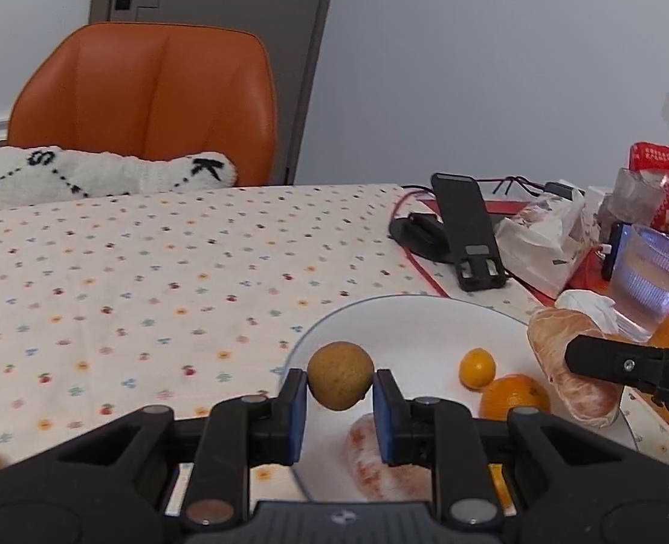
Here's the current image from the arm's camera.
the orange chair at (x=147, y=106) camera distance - 677 millimetres.
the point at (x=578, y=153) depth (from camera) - 811 millimetres.
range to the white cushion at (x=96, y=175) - 590 millimetres.
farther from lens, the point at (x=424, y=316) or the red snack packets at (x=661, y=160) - The red snack packets at (x=661, y=160).
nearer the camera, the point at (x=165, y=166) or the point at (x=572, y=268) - The point at (x=572, y=268).
